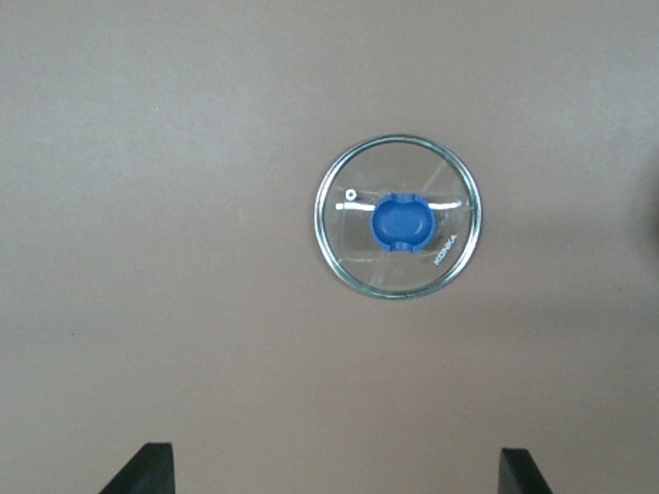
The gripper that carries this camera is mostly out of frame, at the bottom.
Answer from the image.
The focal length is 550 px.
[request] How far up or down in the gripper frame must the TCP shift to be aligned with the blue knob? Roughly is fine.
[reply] Nudge it 8 centimeters up.
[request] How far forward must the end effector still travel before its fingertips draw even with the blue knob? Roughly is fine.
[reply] Around 37 centimeters forward.
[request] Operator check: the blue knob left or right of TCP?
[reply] That's right.
